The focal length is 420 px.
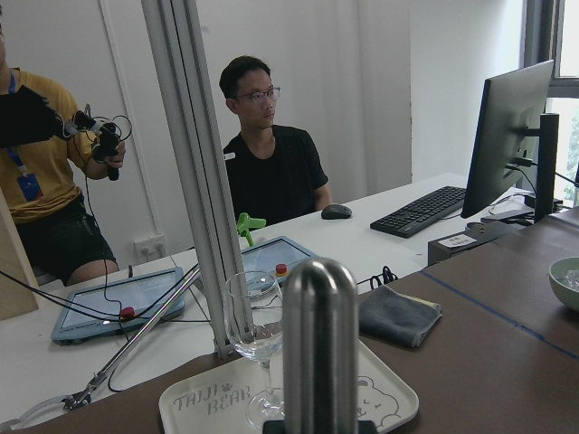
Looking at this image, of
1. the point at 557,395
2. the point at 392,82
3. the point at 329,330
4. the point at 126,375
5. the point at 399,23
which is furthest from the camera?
the point at 392,82

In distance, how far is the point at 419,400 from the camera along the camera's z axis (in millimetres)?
551

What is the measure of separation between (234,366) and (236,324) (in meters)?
0.182

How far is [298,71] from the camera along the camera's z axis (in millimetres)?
2651

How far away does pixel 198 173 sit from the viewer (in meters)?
0.566

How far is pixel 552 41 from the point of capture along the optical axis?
2.532 metres

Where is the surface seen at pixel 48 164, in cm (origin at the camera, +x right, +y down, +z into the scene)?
(-87.5, -20.1, 152.2)

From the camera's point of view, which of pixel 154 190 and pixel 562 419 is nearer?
pixel 562 419

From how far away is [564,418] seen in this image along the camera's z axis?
49.6cm

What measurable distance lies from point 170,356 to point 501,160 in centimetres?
89.5

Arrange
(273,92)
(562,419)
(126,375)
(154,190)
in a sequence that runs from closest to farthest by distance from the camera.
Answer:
(562,419) → (126,375) → (273,92) → (154,190)

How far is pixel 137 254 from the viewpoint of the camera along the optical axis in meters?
2.536

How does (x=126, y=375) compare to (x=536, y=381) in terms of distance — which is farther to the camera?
(x=126, y=375)

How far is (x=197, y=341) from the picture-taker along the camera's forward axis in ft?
2.968

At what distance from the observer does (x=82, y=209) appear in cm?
158.2

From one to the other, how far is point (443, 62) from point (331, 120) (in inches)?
30.83

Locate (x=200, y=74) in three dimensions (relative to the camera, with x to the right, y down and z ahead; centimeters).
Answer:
(-11.3, -18.3, 53.2)

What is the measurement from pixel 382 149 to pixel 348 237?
1.371 meters

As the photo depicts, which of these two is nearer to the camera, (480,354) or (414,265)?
(480,354)

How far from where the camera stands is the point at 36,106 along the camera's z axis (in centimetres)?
100.4

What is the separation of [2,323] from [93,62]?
1.556m

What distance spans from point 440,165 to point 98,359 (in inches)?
84.28

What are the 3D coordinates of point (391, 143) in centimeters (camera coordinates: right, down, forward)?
(59.1, -44.5, 245.7)
